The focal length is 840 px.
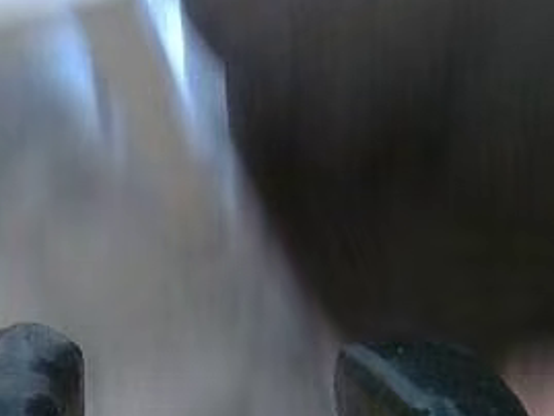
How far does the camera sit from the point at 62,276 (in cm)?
78.8

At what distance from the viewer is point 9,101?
894 millimetres

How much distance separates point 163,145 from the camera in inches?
25.99

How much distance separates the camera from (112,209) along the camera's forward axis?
0.82 meters

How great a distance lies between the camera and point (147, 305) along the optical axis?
0.76 metres

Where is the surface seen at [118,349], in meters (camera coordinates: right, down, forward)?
(-0.146, 0.129, 0.746)

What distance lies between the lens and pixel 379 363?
0.09 metres

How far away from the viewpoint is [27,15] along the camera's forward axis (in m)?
0.49

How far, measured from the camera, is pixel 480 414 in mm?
74

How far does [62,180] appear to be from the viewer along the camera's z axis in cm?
83.8
